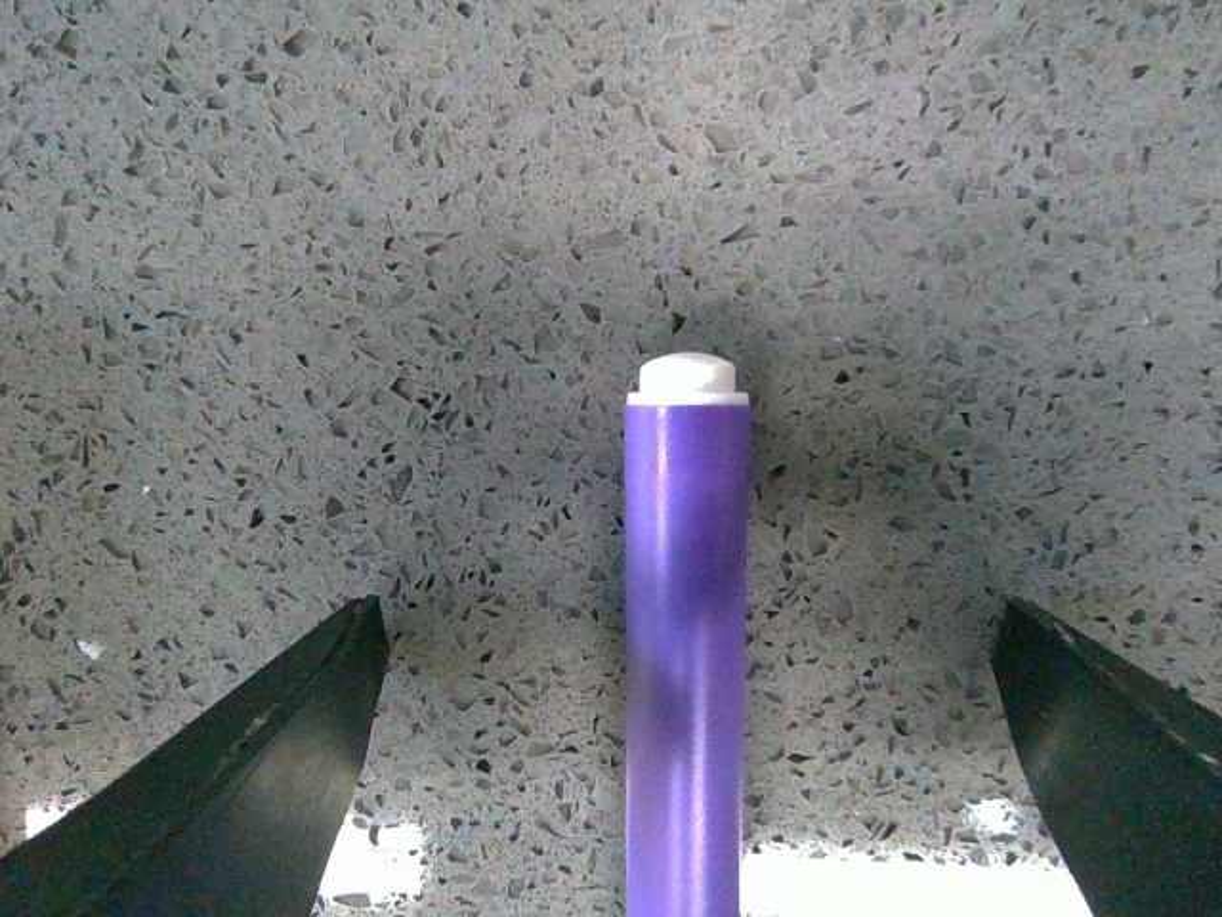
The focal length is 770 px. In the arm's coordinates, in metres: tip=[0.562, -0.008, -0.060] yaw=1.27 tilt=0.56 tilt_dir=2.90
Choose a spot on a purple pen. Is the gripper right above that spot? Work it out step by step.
Purple pen: pixel (684, 421)
Going straight down, the gripper lands at: (677, 629)
Offset right in the image ≈ -0.001 m
Offset up in the image ≈ 0.027 m
Image right, in the arm's axes = (cos(yaw), sin(yaw)) = (cos(1.27), sin(1.27)) = (0.296, 0.955)
Image up, in the arm's axes = (-sin(yaw), cos(yaw)) = (-0.955, 0.296)
Move = offset right · image right + offset up · image up = -0.001 · (0.296, 0.955) + 0.027 · (-0.955, 0.296) = (-0.026, 0.007) m
New position = tip + move = (0.562, -0.008) + (-0.026, 0.007) = (0.536, -0.001) m
Length of the move = √((-0.026)² + 0.007²) = 0.027 m
Lined up (within 0.02 m)? 0.027 ≥ 0.02, so no
